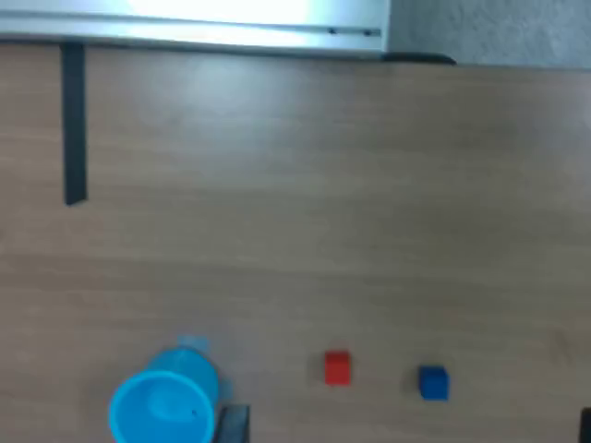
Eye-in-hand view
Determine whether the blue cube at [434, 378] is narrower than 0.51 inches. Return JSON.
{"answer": false}

